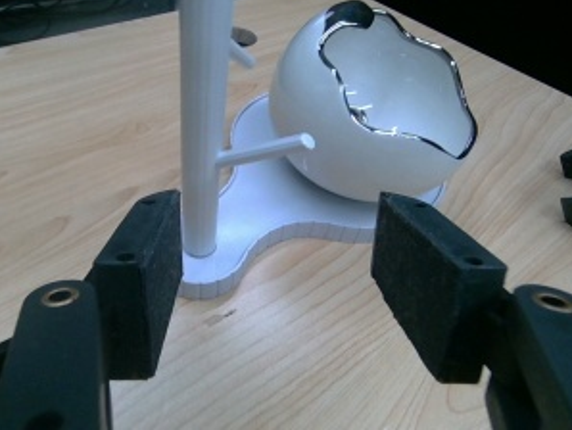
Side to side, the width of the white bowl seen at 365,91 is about 11.9 centimetres.
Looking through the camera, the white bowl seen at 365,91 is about 31.2 centimetres away.
